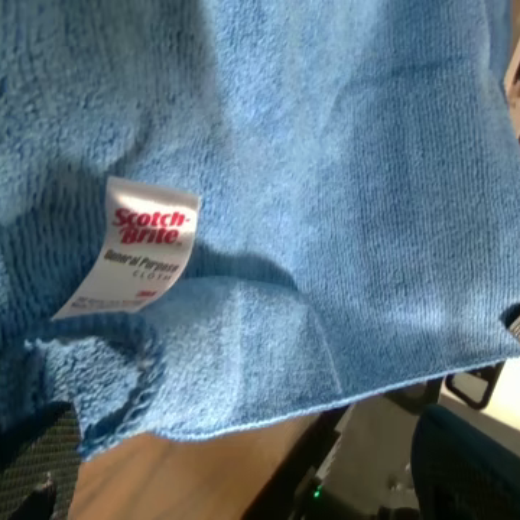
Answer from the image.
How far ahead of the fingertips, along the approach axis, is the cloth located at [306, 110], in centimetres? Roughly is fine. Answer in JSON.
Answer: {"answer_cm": 11}
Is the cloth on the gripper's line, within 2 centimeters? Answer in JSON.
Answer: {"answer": false}
